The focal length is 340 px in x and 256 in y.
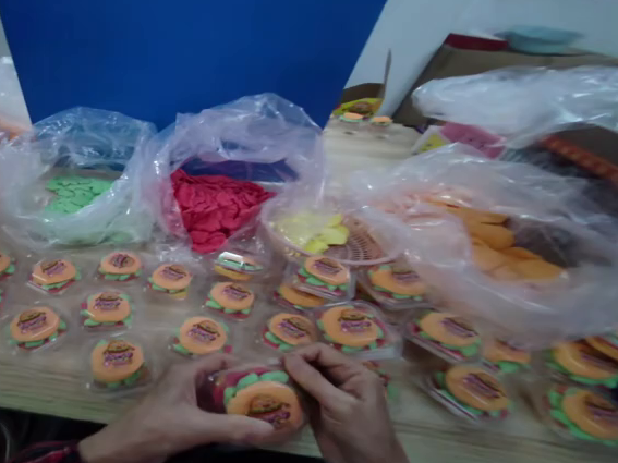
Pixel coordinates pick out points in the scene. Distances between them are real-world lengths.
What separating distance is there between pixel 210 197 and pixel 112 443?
0.464 meters

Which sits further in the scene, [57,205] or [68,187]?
[68,187]

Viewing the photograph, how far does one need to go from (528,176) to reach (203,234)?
490 mm

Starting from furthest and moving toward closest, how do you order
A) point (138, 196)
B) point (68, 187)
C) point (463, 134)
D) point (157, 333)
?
1. point (463, 134)
2. point (68, 187)
3. point (138, 196)
4. point (157, 333)

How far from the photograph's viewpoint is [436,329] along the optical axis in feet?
1.689

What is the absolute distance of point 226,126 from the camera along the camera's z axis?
17.81 inches

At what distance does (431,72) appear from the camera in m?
1.810

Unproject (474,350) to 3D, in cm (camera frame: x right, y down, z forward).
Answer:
(17.2, 18.2, 51.8)

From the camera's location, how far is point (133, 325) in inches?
16.18

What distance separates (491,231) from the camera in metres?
0.751

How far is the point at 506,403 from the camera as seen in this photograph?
493 mm

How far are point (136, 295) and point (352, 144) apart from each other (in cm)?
103.5

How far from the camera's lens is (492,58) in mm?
1812

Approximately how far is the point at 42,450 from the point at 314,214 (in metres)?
0.483

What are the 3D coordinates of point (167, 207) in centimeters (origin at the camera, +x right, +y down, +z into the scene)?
(-21.0, -5.0, 50.2)

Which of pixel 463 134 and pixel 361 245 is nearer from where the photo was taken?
pixel 361 245

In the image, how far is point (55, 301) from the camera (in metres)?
0.381

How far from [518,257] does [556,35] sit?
1.698m

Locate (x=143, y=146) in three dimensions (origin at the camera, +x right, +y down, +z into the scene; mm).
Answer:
(-241, -176, 476)

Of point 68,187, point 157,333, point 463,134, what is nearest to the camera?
point 157,333

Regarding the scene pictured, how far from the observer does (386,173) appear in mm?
722

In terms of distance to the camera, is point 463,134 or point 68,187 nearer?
point 68,187

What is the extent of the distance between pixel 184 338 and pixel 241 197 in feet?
1.152
